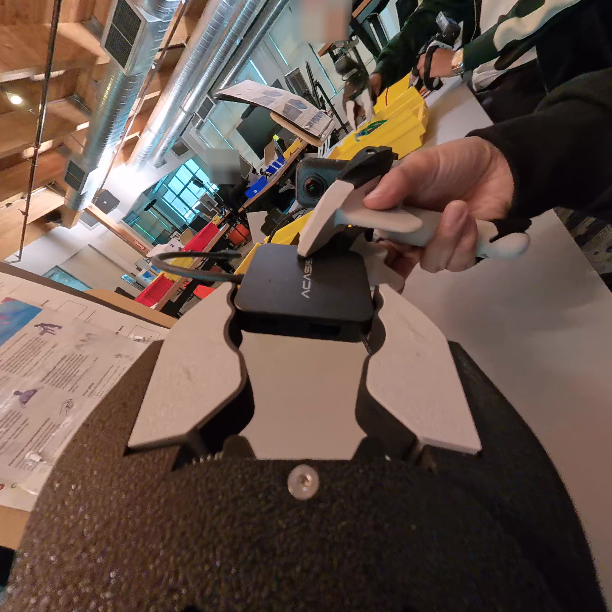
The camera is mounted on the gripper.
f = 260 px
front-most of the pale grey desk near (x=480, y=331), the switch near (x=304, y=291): switch
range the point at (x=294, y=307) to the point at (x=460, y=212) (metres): 0.12
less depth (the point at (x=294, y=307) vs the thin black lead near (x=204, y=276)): point at (x=294, y=307)
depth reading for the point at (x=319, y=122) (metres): 1.11
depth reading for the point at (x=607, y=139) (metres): 0.17
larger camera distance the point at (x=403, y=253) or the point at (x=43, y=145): point at (x=43, y=145)
